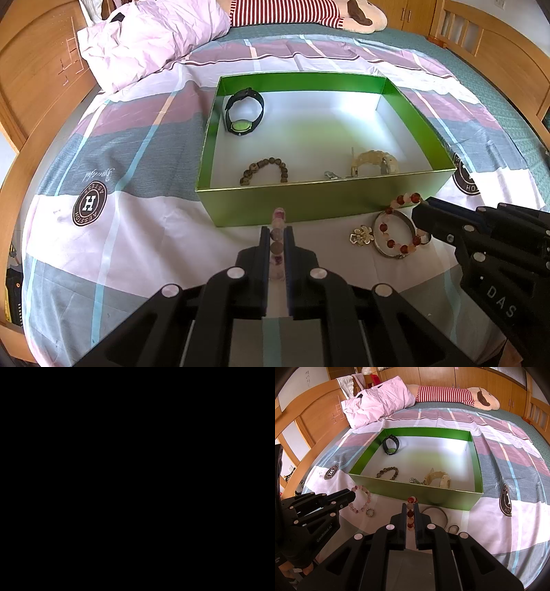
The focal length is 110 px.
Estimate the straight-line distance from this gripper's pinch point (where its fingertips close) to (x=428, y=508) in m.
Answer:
0.093

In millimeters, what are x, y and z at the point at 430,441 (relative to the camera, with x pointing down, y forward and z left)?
(-120, 314, -63)

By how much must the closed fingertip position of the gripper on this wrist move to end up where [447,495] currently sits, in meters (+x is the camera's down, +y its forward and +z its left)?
(-0.010, 0.038, -0.061)

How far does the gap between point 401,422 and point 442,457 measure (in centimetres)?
35.6

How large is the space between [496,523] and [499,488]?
0.091 m

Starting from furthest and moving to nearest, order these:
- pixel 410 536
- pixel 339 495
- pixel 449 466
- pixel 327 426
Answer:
pixel 327 426 > pixel 449 466 > pixel 410 536 > pixel 339 495

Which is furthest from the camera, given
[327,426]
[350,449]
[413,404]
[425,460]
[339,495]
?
[413,404]

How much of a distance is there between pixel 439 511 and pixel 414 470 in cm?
13.1

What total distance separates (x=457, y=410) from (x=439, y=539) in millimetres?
744

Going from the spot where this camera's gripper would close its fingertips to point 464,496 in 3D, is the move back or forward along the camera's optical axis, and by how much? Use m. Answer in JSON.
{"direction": "forward", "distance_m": 0.026}

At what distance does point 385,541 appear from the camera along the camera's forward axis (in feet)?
0.210

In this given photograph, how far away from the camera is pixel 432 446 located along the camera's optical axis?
0.325 metres

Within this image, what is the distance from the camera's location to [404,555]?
0.160 m

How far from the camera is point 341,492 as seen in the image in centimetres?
14.1

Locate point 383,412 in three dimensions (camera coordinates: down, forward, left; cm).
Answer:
(-43.8, 58.0, 17.6)

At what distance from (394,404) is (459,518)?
0.752m

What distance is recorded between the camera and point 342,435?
0.603 meters

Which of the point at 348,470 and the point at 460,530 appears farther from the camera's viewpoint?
the point at 348,470

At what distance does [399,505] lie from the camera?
0.742 feet

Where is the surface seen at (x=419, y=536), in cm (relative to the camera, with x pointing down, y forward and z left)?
(4.3, 7.3, -0.7)

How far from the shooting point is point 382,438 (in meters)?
0.323

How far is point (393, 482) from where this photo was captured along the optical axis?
180 mm

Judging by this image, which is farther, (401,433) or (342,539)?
(401,433)

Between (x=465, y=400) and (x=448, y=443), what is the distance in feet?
2.527

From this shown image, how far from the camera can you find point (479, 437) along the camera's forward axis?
0.333 metres

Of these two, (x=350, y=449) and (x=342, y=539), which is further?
(x=350, y=449)

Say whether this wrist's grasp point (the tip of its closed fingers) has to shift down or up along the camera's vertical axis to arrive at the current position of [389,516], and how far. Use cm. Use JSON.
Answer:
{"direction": "down", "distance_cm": 4.1}
